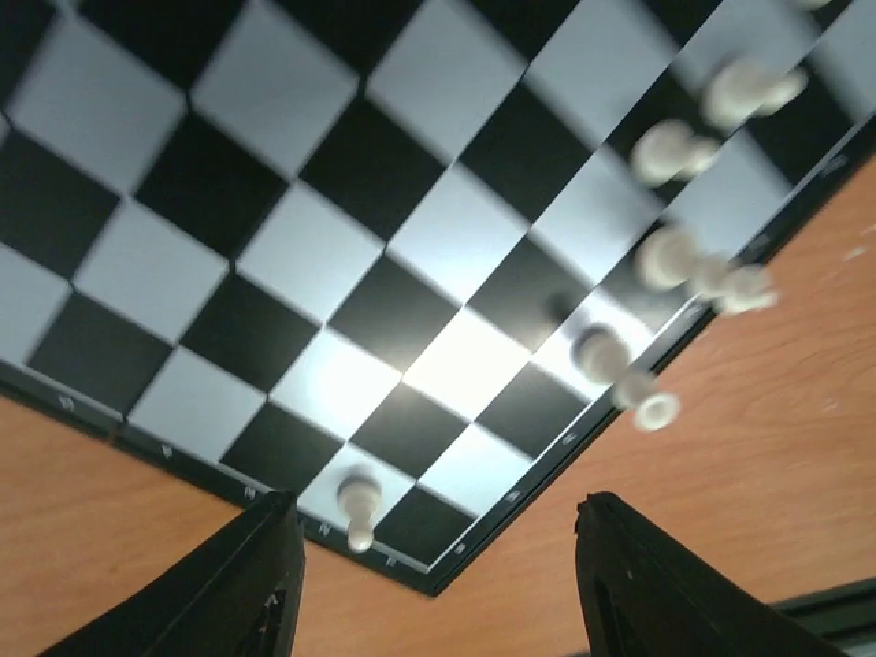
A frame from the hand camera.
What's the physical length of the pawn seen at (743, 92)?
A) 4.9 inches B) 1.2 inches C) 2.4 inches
B
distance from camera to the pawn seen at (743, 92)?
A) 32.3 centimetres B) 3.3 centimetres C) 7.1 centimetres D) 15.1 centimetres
D
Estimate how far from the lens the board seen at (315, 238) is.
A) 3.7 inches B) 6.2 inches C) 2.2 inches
B
